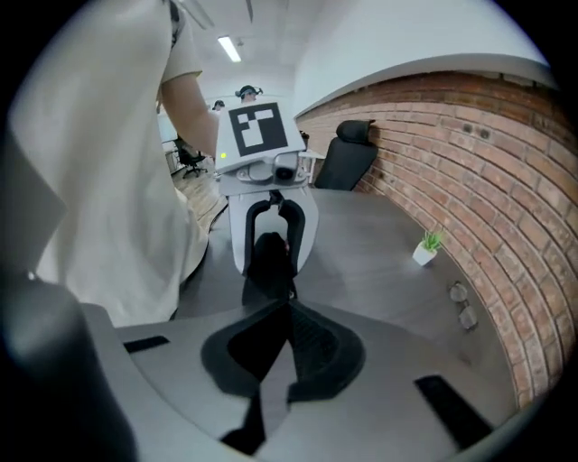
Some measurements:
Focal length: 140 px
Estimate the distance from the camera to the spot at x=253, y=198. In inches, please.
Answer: It's 5.9 inches away.
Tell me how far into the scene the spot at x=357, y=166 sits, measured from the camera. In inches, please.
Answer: It's about 28.7 inches away.
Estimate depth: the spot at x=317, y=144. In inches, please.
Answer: It's 68.3 inches away.
